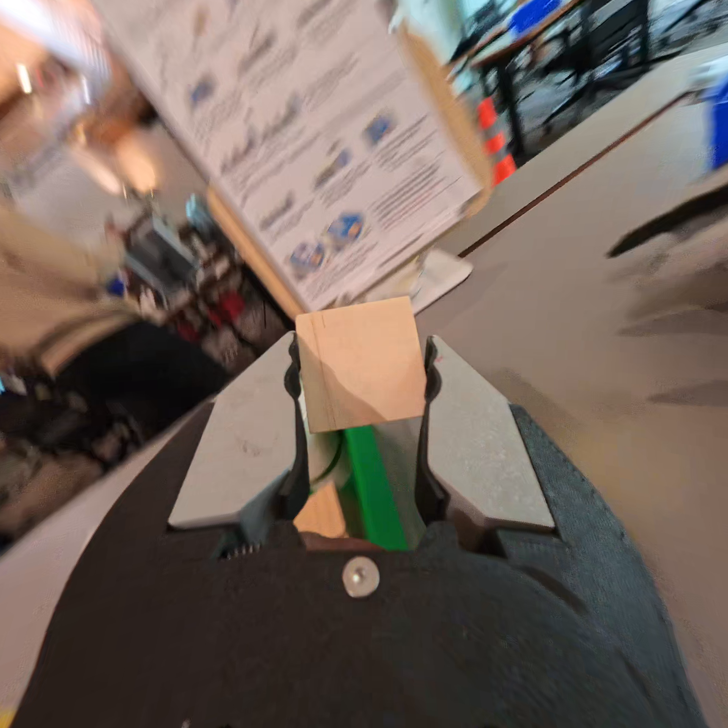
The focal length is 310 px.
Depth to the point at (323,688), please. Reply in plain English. Maybe 3.9 cm.
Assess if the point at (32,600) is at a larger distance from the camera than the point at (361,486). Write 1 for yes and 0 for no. 1
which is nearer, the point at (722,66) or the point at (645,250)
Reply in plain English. The point at (645,250) is in front.
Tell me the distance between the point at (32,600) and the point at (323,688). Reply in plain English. It comes to 87.8 cm.
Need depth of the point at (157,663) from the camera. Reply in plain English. 4.1 cm, roughly.
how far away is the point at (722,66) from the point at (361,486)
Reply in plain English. Roughly 84.6 cm in a straight line.
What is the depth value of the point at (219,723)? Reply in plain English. Somewhere near 3.7 cm.
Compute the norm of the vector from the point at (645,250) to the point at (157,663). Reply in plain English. Best guess: 49.8 cm.
